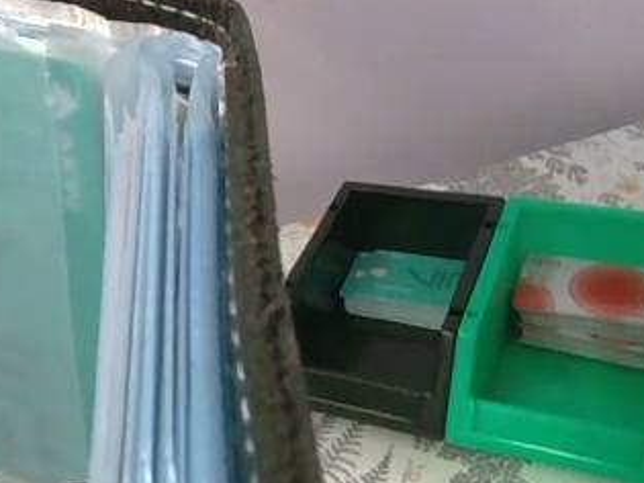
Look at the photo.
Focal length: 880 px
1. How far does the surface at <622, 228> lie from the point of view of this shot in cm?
62 centimetres
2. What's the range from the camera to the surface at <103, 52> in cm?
10 centimetres
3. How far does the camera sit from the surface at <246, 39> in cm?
9 centimetres
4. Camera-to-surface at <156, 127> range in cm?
8 centimetres
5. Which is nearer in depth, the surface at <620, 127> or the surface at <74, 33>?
the surface at <74, 33>
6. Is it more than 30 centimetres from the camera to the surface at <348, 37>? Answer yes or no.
yes
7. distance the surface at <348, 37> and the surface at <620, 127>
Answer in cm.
30 centimetres
